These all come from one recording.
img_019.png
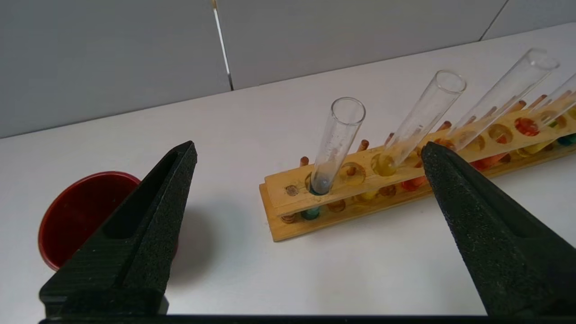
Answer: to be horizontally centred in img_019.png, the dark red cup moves right.
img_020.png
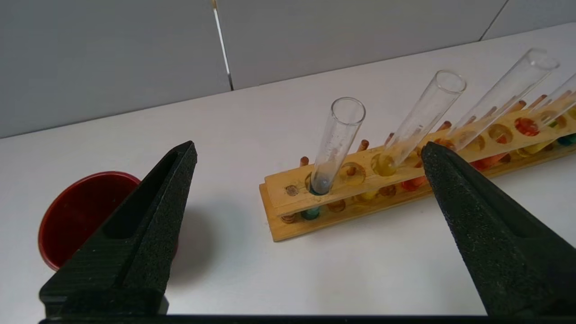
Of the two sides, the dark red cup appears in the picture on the left.
